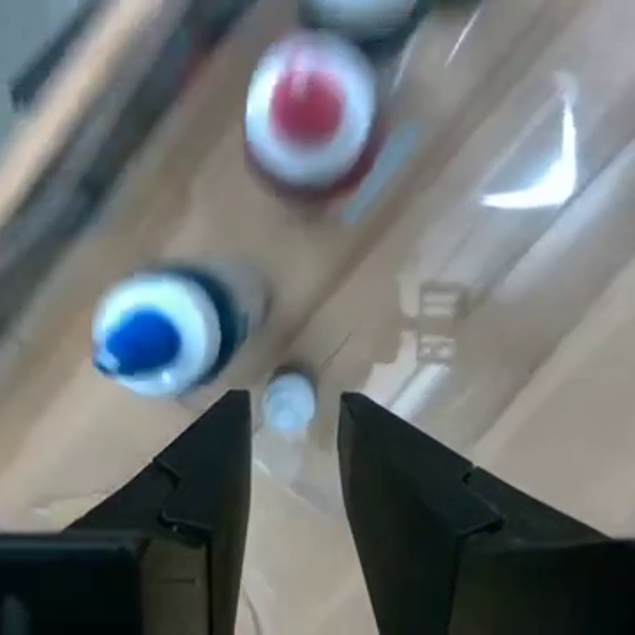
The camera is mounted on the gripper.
From the fingertips, the distance to the small bottle at (x=311, y=117) comes to 0.060 m.
